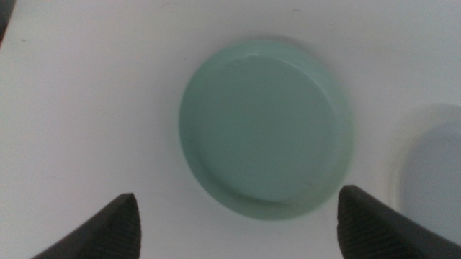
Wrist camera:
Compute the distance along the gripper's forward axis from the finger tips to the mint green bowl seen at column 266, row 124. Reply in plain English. Close to 23.5 centimeters.
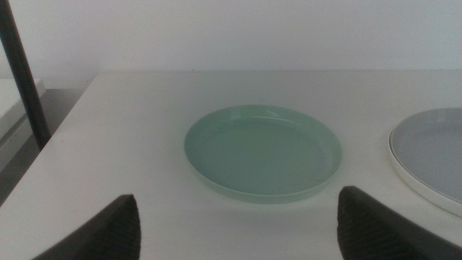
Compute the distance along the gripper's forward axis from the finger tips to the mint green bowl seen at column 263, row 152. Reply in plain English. Close to 27.0 centimeters.
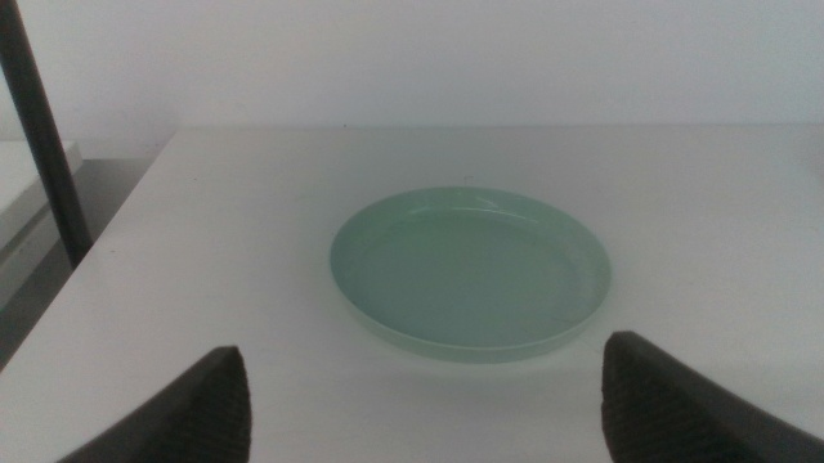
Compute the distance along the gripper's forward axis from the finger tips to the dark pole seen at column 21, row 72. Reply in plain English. Close to 26.9 centimeters.
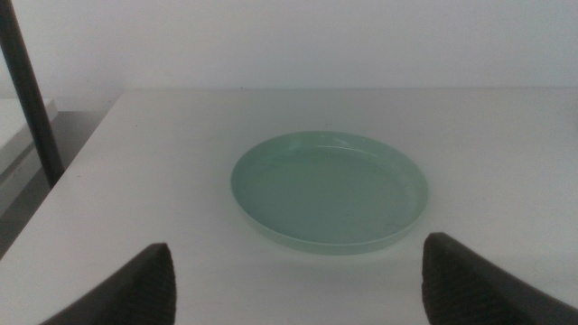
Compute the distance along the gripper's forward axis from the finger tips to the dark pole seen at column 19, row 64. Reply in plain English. Close to 27.0 centimeters.
